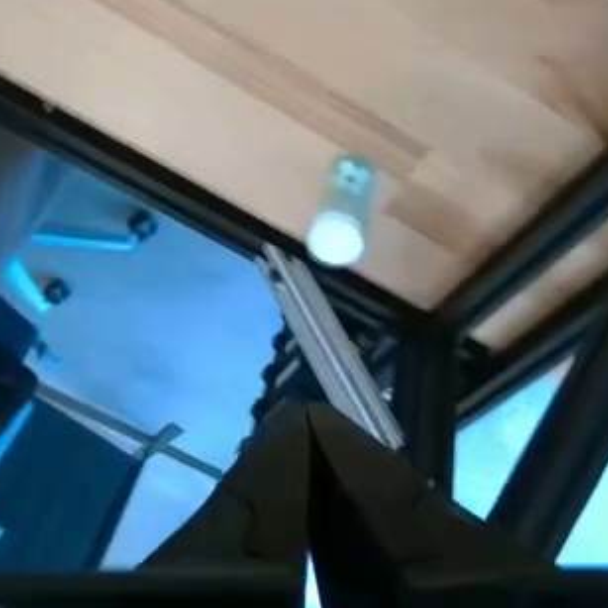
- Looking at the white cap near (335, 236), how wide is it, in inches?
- Something like 1.0 in.
